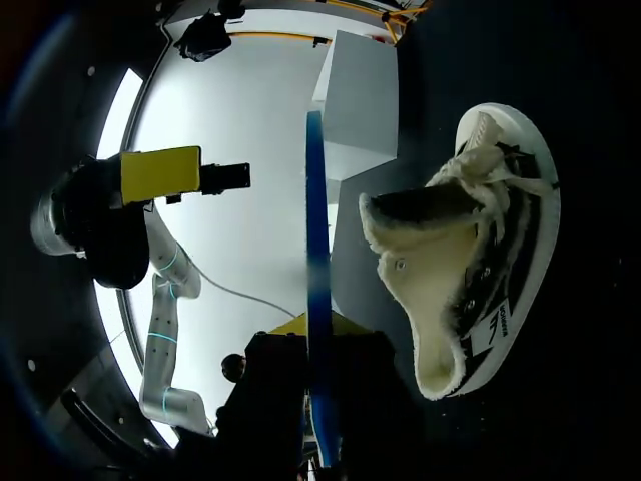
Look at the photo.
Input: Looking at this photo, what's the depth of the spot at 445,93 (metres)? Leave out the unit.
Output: 0.20
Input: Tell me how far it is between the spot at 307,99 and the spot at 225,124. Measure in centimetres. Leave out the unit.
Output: 67
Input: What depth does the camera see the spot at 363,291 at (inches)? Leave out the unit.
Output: 17
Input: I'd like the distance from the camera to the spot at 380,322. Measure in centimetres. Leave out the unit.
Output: 35
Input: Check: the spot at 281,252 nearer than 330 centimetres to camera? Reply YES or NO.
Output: YES
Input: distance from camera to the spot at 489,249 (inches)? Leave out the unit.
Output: 3
